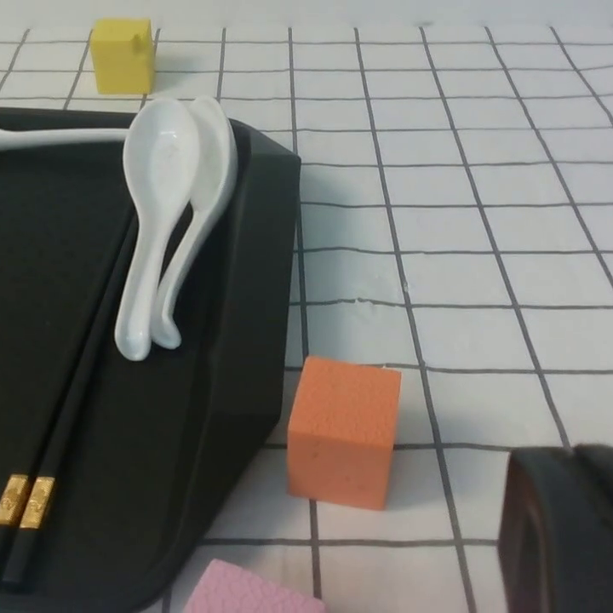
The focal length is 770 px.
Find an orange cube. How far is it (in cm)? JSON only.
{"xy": [343, 422], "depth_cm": 24.2}
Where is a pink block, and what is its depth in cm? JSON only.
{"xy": [229, 588], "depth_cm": 20.6}
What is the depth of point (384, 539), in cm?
25.0
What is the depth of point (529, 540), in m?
0.100
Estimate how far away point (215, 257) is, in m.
0.352
